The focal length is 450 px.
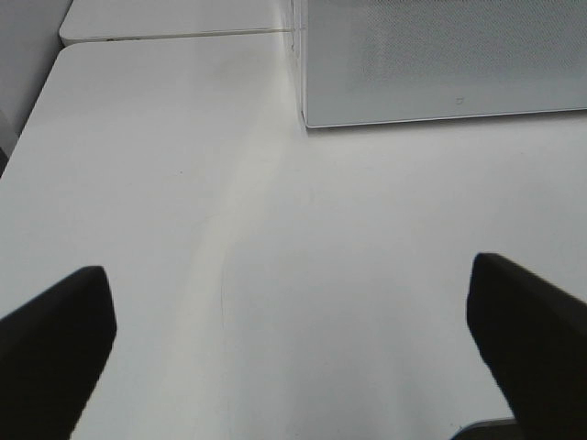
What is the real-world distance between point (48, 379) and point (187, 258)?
1.129 ft

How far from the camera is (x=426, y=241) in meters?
0.437

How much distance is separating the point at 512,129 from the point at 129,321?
0.463 metres

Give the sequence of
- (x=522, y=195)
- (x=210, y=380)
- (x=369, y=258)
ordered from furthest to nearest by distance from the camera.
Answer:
(x=522, y=195) → (x=369, y=258) → (x=210, y=380)

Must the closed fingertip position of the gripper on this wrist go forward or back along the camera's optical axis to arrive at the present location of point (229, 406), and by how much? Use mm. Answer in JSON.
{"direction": "forward", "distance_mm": 222}

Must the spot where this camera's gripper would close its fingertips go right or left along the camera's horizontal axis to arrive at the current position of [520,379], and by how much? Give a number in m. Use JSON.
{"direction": "right", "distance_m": 0.050}

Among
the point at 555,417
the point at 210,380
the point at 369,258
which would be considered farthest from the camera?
the point at 369,258

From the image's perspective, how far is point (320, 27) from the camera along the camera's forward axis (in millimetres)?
436

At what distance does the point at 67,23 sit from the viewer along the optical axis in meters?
0.739

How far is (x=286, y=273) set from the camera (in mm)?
418

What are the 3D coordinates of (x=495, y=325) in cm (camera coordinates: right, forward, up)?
(4.9, 11.0, -3.0)

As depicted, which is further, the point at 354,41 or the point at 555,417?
the point at 354,41

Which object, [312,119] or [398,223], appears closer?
[398,223]

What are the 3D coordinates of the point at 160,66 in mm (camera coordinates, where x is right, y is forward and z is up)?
(-189, 653, 192)

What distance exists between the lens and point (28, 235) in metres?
0.458

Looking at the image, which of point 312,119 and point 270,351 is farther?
point 312,119

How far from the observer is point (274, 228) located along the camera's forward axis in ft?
1.486

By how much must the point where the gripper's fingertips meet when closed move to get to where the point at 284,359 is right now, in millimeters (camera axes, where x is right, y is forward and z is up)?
(-6, 244, -97)

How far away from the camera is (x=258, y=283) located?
1.351 feet

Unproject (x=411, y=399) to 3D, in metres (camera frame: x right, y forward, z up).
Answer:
(0.090, 0.343, -0.150)

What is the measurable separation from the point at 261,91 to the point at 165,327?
343 millimetres

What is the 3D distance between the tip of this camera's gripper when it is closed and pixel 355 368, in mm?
264

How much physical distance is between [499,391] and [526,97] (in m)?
0.337

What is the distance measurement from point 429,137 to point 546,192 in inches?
5.32

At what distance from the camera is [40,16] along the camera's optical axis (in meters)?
0.671

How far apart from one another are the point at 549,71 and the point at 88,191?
51.9 cm

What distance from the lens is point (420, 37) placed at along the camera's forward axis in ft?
1.499
